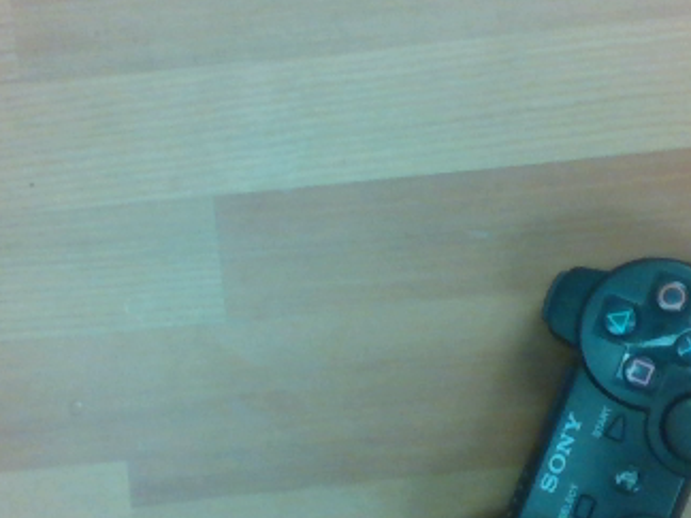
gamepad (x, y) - (613, 499)
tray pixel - not visible
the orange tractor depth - no orange tractor in this image
